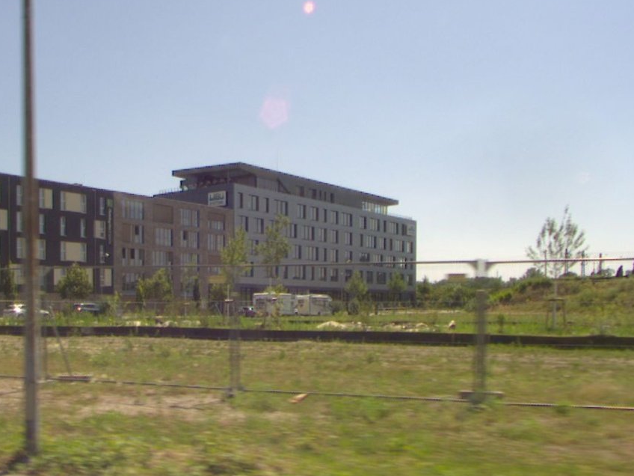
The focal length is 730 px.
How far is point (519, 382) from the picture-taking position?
13.8 metres

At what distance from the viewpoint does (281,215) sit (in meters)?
38.5

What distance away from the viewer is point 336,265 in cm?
1061

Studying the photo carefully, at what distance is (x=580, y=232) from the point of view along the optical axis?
36062mm

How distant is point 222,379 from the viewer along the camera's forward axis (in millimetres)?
13357

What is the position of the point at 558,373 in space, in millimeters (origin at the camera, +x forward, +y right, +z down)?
(17227, 5305, 2957)

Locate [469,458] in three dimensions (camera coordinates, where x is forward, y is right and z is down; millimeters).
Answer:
(6420, 1291, 1819)

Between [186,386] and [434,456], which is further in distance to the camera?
[186,386]

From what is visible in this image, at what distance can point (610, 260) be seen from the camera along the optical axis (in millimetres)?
9763

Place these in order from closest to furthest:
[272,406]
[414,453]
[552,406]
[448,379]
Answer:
[414,453], [272,406], [552,406], [448,379]

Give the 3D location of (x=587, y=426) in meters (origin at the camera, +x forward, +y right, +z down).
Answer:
(8.71, 3.01, 2.06)

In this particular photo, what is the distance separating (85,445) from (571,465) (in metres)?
4.31

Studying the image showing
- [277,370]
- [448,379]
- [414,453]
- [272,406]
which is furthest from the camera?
[277,370]

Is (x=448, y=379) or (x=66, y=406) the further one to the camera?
(x=448, y=379)

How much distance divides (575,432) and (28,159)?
6.40 metres

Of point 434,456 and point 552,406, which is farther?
point 552,406

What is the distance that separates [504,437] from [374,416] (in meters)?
1.65

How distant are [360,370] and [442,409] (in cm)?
632

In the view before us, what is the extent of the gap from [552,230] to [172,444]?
31418mm

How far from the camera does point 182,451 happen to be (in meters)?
6.86

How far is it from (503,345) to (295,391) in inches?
694

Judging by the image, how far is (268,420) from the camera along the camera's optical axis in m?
8.67

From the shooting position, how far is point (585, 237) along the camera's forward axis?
3525 cm
